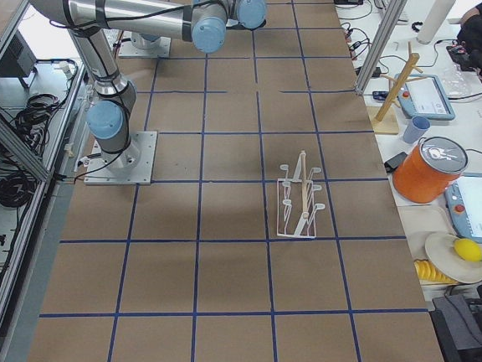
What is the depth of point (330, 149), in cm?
125.0
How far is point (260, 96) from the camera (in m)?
1.40
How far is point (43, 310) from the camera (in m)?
0.95
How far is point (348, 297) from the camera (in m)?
0.96
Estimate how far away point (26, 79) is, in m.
2.37
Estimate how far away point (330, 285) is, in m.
0.98
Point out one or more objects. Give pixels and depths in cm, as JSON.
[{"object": "wooden mug tree stand", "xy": [396, 85], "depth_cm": 125.4}, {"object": "yellow banana toy", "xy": [426, 270], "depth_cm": 104.2}, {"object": "white wire cup rack", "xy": [295, 205], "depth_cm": 111.9}, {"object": "blue cup on desk", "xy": [417, 126], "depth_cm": 130.1}, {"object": "beige round plate", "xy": [439, 250], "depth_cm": 108.6}, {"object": "orange cylindrical container", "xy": [435, 162], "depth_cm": 105.7}]
